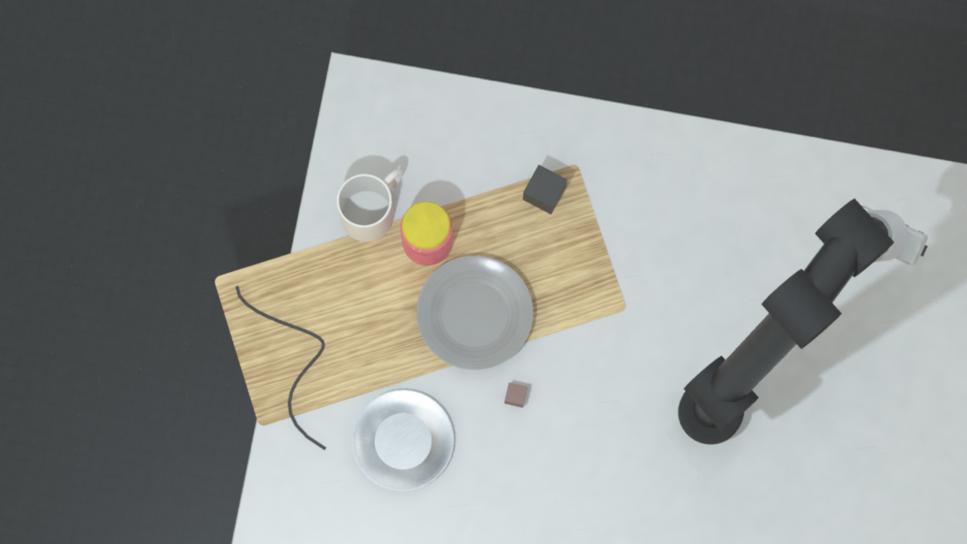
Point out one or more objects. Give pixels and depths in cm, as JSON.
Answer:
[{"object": "jar", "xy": [426, 233], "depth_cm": 368.5}, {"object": "block", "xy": [515, 394], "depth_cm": 372.4}]

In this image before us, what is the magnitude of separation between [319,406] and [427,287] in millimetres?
239

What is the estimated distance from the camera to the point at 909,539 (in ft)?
12.16

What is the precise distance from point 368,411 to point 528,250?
1.123 ft

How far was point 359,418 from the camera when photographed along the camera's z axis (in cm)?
373.0

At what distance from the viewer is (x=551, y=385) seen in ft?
12.32

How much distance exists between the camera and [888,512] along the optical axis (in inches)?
146.31

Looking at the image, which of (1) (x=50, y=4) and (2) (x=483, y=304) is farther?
(1) (x=50, y=4)

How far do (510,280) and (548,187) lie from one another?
0.494 feet

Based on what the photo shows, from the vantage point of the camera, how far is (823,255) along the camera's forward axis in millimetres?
3357

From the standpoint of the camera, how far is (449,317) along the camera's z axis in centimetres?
377.1

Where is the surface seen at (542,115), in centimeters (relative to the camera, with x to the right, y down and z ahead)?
(9.0, -23.8, 384.3)

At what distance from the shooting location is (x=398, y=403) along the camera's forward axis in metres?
3.74

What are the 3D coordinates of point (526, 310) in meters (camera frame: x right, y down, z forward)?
(0.063, 0.057, 3.759)

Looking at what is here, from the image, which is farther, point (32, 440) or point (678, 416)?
point (32, 440)

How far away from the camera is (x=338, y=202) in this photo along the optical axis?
12.185ft

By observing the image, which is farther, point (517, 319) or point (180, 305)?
point (180, 305)

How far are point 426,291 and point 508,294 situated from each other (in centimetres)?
12.2
